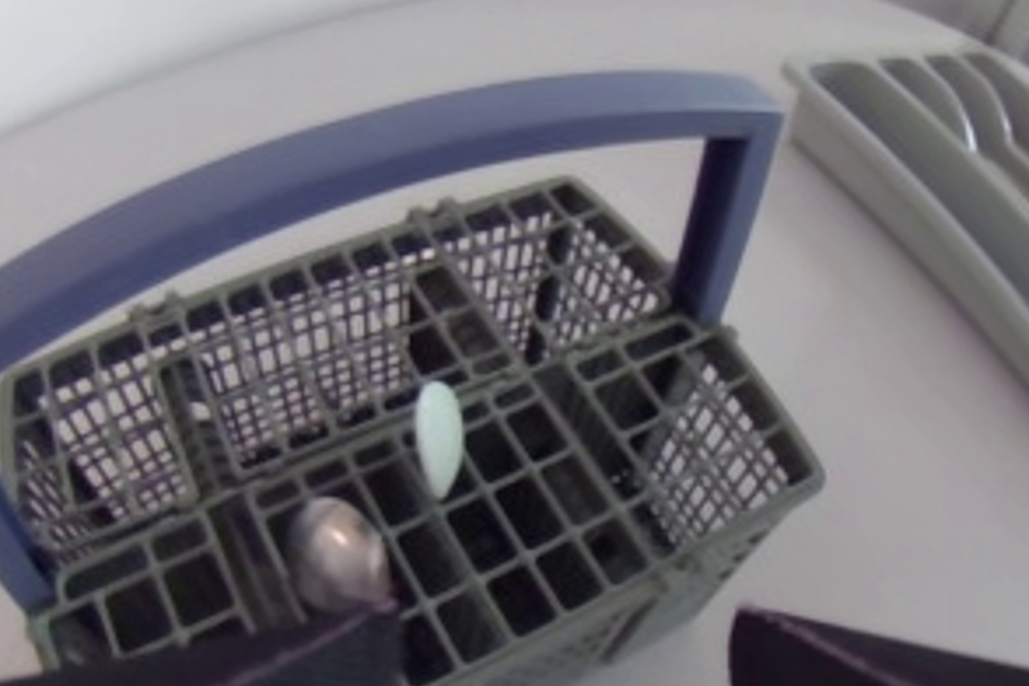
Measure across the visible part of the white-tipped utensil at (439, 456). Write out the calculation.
True span ≈ 2.9 cm
Endpoints: (439, 383), (439, 498)
Span in pixels = 498 - 383 = 115 px
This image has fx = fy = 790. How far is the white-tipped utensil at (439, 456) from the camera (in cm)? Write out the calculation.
Distance from the camera = focal length * true span / span in pixels = 790 * 2.9 / 115 = 19.9 cm
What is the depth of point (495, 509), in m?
0.206
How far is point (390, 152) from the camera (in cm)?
13.3
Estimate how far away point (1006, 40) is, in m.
0.759
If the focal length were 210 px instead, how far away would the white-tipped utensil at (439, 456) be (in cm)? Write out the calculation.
Distance from the camera = focal length * true span / span in pixels = 210 * 2.9 / 115 = 5.3 cm
